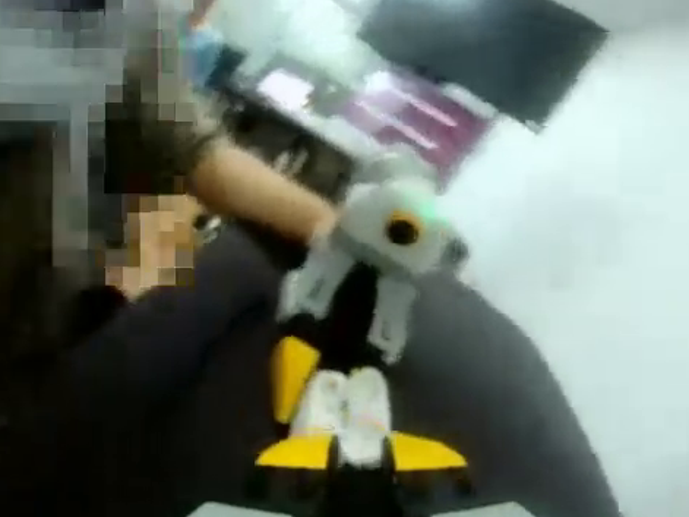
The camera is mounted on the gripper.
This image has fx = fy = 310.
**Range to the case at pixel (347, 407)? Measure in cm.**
14.5 cm

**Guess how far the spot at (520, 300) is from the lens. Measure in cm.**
85.0 cm

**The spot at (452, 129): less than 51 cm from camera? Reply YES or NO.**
NO

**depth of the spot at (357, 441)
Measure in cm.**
12.5 cm

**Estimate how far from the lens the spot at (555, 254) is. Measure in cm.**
80.0 cm

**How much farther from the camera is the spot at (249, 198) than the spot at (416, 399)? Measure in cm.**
8.4 cm

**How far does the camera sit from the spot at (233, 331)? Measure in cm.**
19.0 cm

